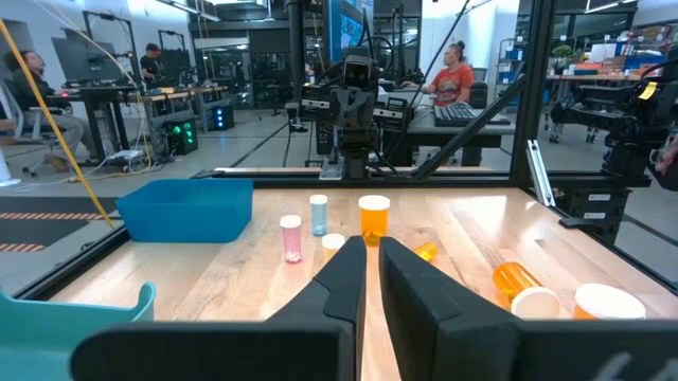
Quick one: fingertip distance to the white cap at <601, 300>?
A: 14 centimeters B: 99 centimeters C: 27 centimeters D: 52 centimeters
C
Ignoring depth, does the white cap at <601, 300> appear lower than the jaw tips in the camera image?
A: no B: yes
B
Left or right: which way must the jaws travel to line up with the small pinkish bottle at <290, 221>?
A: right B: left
B
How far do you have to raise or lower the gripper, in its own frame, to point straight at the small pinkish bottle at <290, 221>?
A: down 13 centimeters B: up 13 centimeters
A
